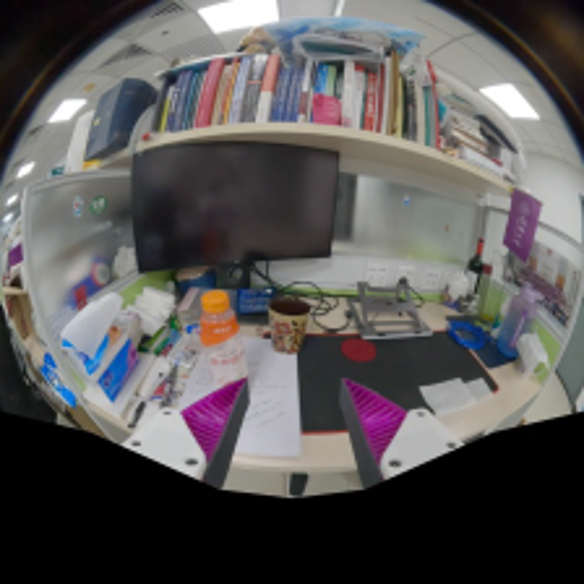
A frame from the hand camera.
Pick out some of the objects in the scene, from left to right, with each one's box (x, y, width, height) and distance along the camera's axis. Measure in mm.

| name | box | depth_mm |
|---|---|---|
| black monitor | [133, 141, 206, 130] | 512 |
| white paper sheet | [177, 336, 125, 120] | 333 |
| patterned cup | [269, 297, 41, 58] | 439 |
| black desk mat | [297, 331, 201, 102] | 450 |
| red round coaster | [342, 339, 33, 23] | 513 |
| blue cable coil | [448, 321, 40, 28] | 592 |
| dark wine bottle | [467, 237, 18, 58] | 653 |

